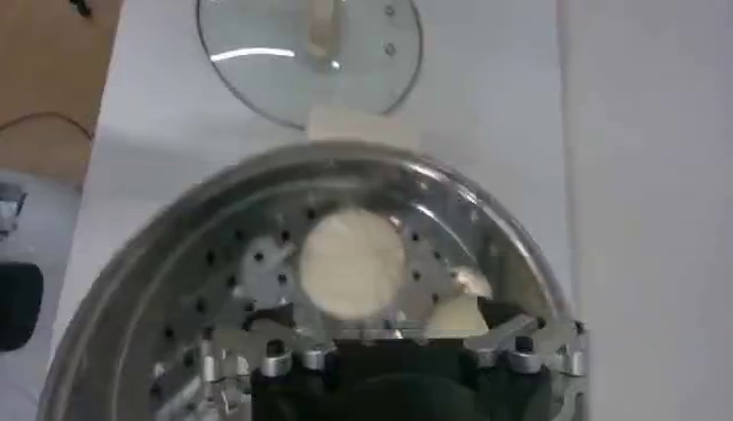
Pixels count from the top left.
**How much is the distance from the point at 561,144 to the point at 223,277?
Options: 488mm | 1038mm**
488mm

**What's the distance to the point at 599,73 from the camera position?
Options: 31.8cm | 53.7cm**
53.7cm

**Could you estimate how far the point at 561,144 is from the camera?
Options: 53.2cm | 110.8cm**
53.2cm

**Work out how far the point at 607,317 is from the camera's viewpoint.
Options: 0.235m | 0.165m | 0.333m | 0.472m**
0.472m

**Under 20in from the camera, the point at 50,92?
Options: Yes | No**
No

